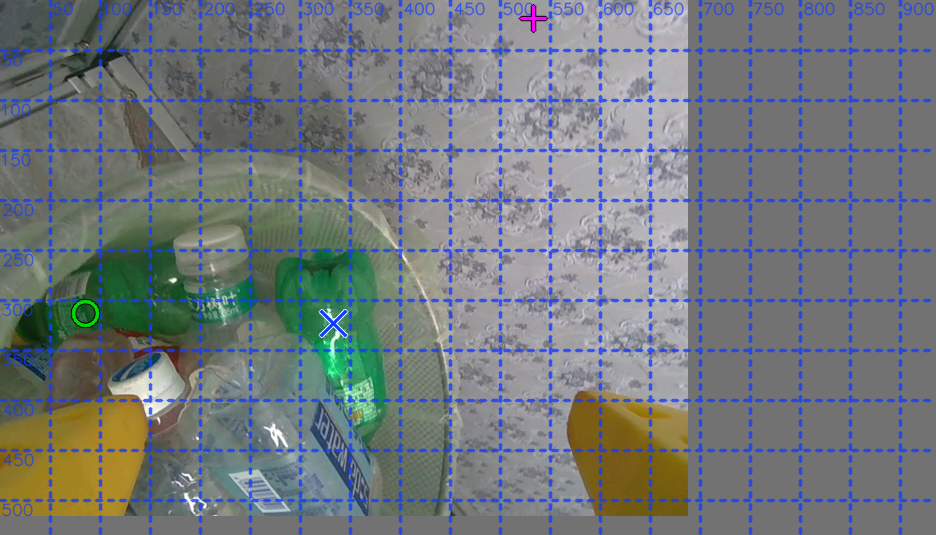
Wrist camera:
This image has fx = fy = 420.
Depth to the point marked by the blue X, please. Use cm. 24.2 centimeters.
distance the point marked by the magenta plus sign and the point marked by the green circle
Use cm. 33.7 centimeters.
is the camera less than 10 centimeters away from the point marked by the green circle No.
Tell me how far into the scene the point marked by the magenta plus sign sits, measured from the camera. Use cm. 25.8 centimeters.
